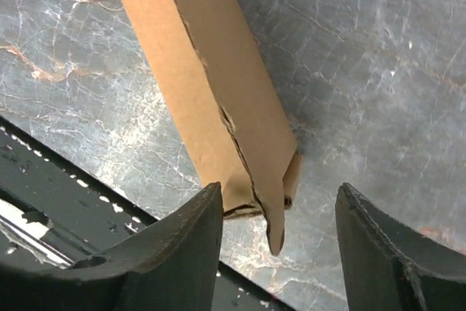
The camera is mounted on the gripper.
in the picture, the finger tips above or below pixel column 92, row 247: Above.
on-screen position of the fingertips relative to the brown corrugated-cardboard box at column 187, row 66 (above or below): Below.
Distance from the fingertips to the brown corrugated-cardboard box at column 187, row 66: 5.8 cm.
